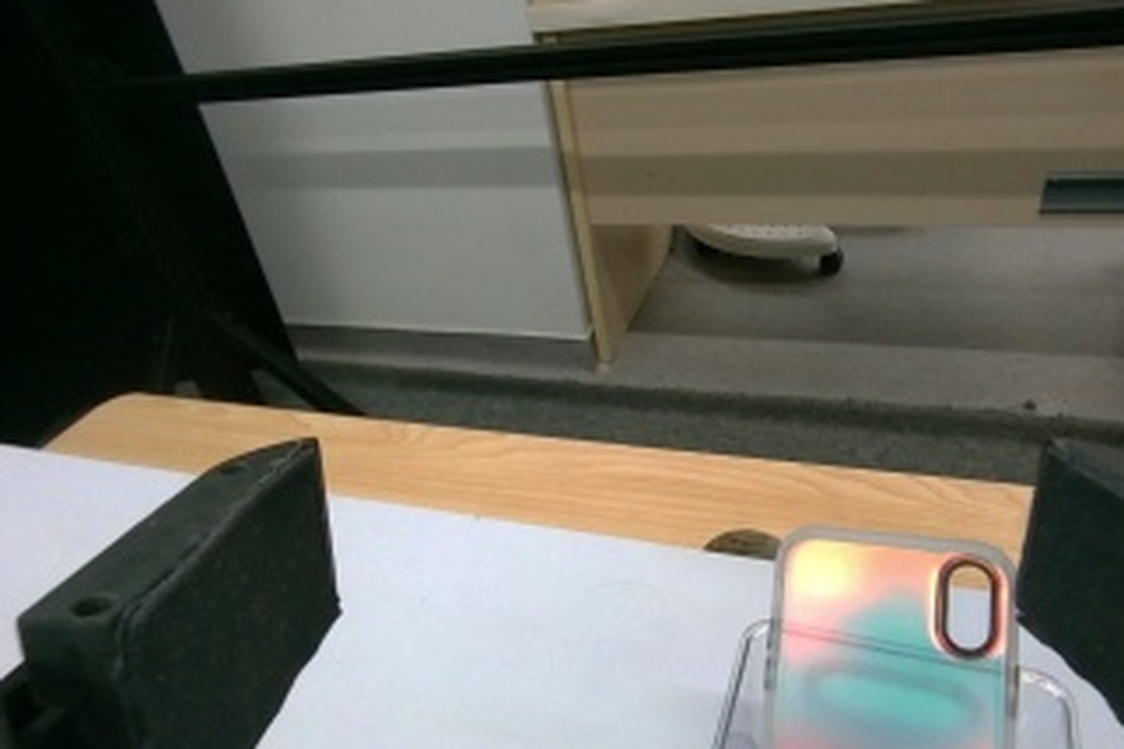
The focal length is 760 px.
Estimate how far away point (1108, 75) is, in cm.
107.6
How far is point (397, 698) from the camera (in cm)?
34.3
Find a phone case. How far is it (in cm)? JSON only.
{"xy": [891, 677], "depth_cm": 24.0}
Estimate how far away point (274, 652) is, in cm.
8.1
